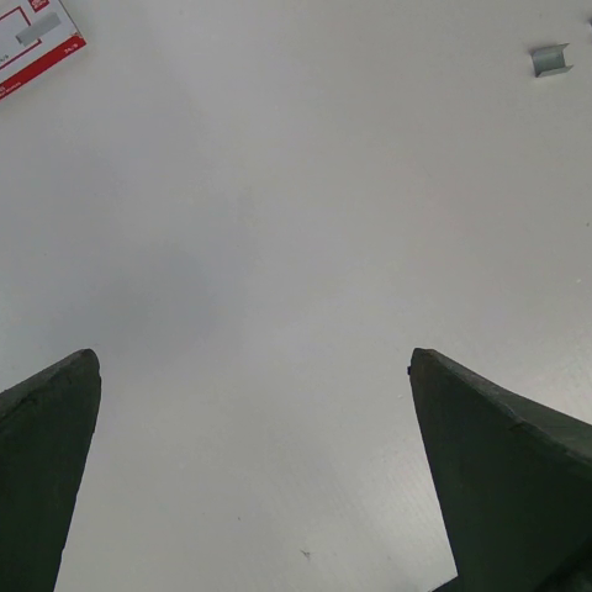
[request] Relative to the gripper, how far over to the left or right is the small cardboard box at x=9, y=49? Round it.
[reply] left 14 cm
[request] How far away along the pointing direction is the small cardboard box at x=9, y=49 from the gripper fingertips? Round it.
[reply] approx. 21 cm
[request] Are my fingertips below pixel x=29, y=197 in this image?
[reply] yes
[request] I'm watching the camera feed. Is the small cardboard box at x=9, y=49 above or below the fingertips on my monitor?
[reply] above
